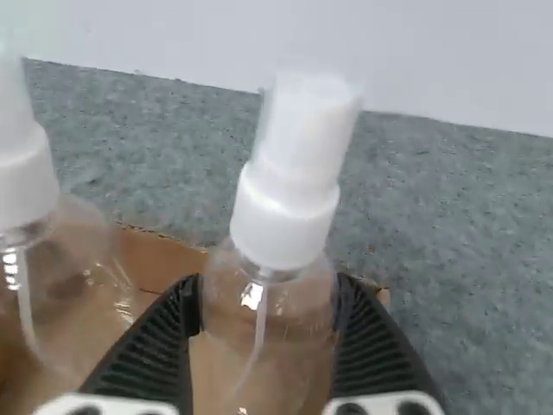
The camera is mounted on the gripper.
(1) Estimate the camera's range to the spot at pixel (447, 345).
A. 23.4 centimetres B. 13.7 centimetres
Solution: A. 23.4 centimetres
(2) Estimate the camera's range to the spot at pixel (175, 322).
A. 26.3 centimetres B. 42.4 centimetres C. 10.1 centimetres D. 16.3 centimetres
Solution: C. 10.1 centimetres
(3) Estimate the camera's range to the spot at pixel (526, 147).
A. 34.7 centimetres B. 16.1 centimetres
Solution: A. 34.7 centimetres
